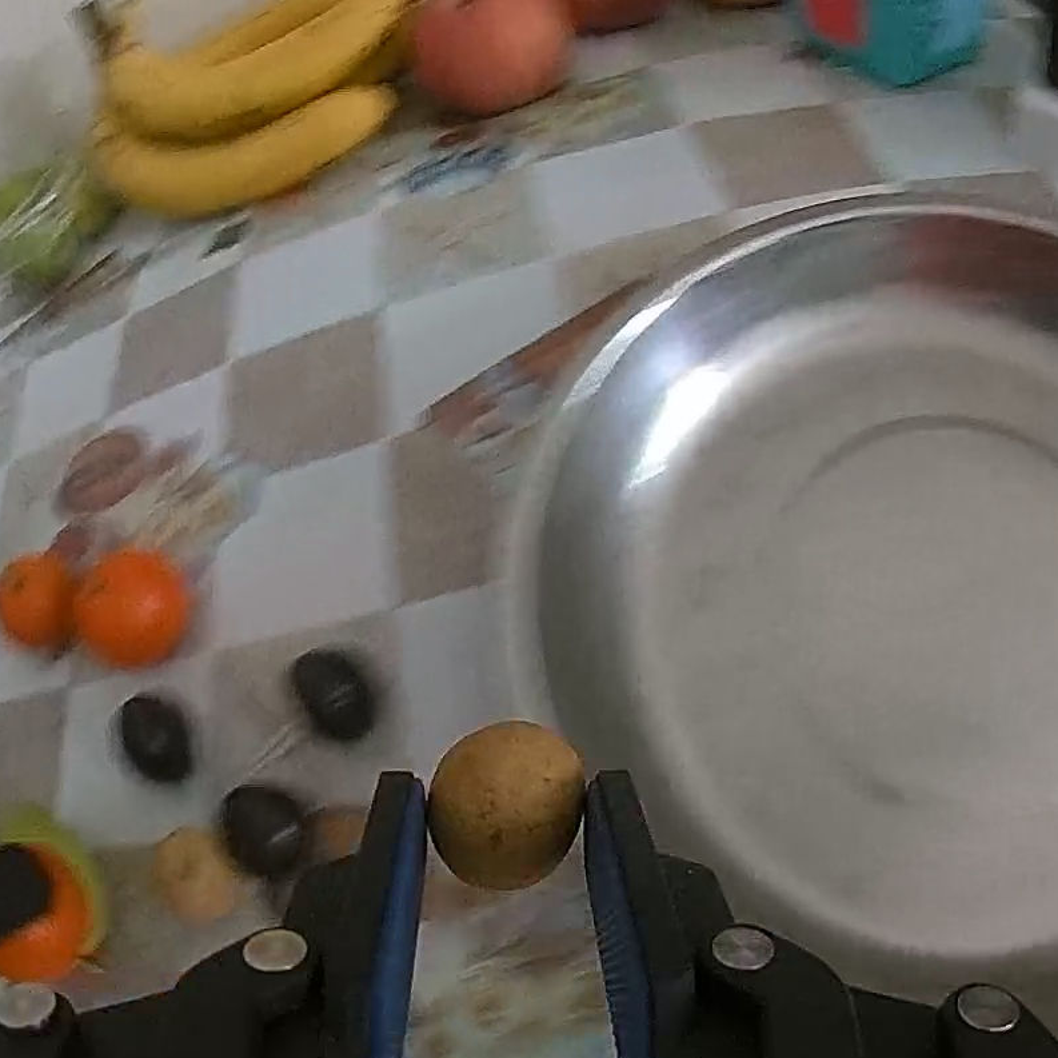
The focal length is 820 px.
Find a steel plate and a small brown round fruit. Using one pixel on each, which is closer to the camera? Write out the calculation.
Steel plate: pixel (933, 557), depth ≈ 19.7 cm
Small brown round fruit: pixel (510, 786), depth ≈ 12.1 cm
Compare the depths: 12.1 < 19.7
Answer: small brown round fruit
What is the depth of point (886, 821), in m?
0.173
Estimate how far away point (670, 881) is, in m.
0.096
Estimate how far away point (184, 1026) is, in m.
0.066
